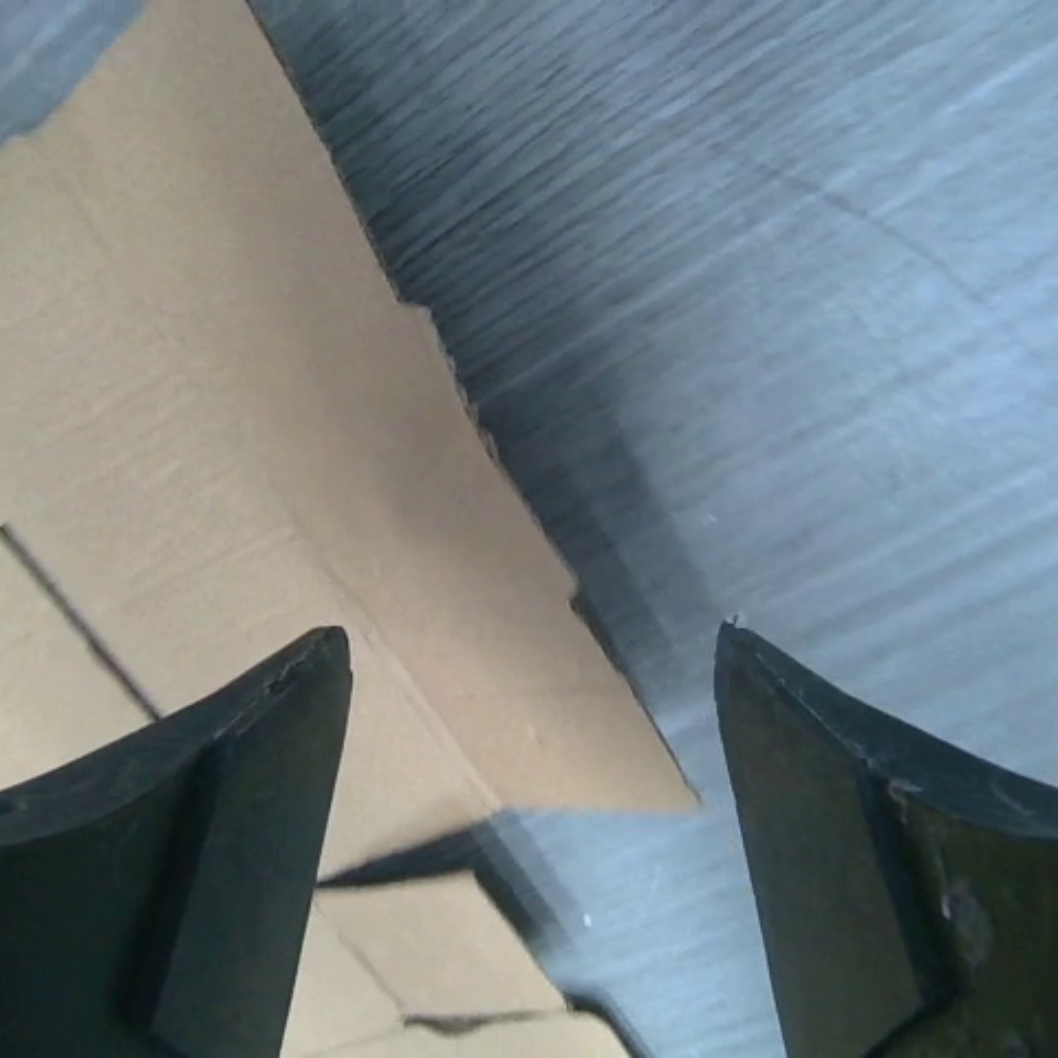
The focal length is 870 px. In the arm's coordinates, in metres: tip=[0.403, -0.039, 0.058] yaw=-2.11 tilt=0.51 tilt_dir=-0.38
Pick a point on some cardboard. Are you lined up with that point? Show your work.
Cardboard: at (139, 353)
Going straight down, the gripper lands at: (544, 552)
Gap right in the picture ≈ -0.083 m
Gap up in the picture ≈ 0.042 m
Picture right, in the arm's axes = (cos(yaw), sin(yaw)) = (cos(-2.11), sin(-2.11)) = (-0.513, -0.858)
Picture up, in the arm's axes = (-sin(yaw), cos(yaw)) = (0.858, -0.513)
Move = gap right · picture right + gap up · picture up = -0.083 · (-0.513, -0.858) + 0.042 · (0.858, -0.513) = (0.079, 0.050) m
Goal = tip + move = (0.403, -0.039) + (0.079, 0.050) = (0.482, 0.011) m
Length of the move = √(0.079² + 0.050²) = 0.093 m
Lined up (within 0.02 m)? 0.093 ≥ 0.02, so no
